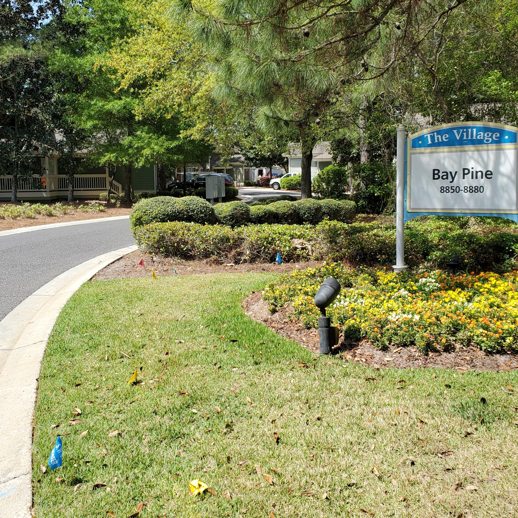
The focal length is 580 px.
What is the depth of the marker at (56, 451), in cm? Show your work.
Opposite edges: (57, 436), (57, 468)
Physical size across the line of sight: about 15.8 cm
Size in pixels = 468 - 436 = 32 px
Depth = focal length * physical size / size in pixels = 580 * 15.8 / 32 = 286.4 cm
